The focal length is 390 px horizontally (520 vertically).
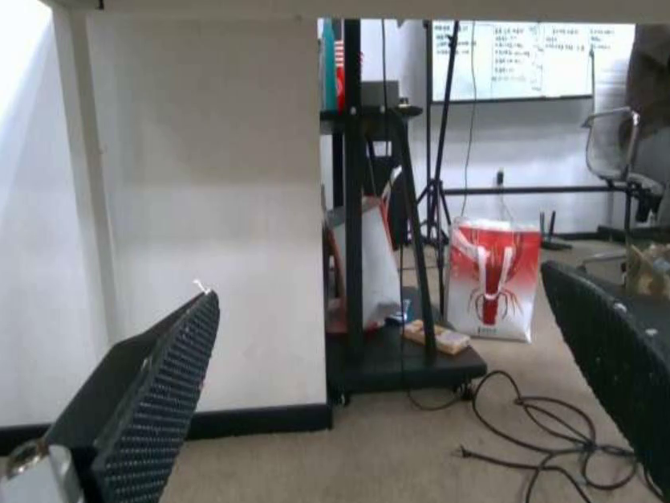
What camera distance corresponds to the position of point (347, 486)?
738mm

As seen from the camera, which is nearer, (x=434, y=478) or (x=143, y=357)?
(x=143, y=357)

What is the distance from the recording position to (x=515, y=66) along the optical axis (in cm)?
257.7

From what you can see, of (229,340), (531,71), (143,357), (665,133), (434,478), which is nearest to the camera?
(143,357)

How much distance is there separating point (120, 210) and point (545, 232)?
120.08 inches

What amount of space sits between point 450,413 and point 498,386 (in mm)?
209

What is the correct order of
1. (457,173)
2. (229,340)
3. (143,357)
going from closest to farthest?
(143,357) → (229,340) → (457,173)

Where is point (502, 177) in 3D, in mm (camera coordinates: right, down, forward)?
(1291, -421, 2953)

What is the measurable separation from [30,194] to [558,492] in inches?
43.54

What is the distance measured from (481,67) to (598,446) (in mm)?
2190

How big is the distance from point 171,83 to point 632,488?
1.051m

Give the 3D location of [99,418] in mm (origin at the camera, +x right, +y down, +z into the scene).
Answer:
(-43, 23, 72)

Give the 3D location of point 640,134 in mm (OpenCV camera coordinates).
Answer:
(1348, -386, 1665)

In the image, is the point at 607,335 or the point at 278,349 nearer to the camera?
the point at 607,335

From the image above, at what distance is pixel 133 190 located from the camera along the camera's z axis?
798 millimetres

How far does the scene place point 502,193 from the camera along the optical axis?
2807 mm

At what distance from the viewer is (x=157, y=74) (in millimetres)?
773

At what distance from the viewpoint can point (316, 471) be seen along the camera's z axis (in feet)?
2.547

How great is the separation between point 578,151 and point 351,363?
281.9 centimetres

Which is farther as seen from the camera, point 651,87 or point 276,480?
point 651,87

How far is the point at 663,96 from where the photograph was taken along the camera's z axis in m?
1.553

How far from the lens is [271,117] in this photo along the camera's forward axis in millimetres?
803

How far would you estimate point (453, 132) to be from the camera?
2874mm
